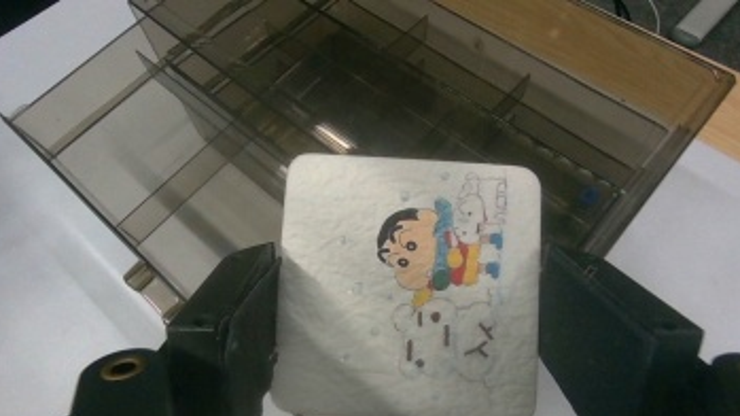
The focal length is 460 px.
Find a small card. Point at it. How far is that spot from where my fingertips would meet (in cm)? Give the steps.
Where the fingertips would meet: pixel (398, 281), depth ≈ 11.2 cm
Small card: pixel (410, 234), depth ≈ 8.7 cm
Forward = object depth - fingertip depth = 8.7 - 11.2 = -2.5 cm
Right of the fingertips ≈ 0.0 cm
Down from the fingertips ≈ -1.0 cm
Straight-line distance = sqrt(forward^2 + right^2 + down^2) = sqrt((-2.5)^2 + 0.0^2 + (-1.0)^2) = 2.7 cm
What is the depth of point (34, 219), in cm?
29.0
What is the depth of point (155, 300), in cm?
17.3
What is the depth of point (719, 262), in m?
0.26
